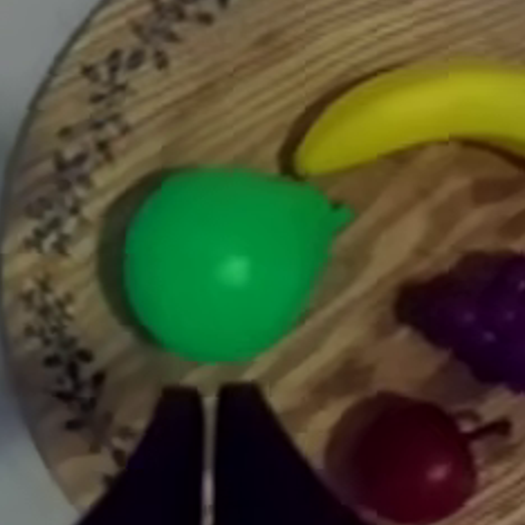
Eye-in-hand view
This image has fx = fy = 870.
- Looking from the bottom of the picture upward, is the banana seen earlier than the green plastic pear?
= no
- A list of the two items meant to run from right to left was accidentally written left to right. Which item heads that mistaken list, the green plastic pear or the banana?
= the green plastic pear
- Of the two sideways gaps around the banana, is the gap to the left border the smaller one?
= no
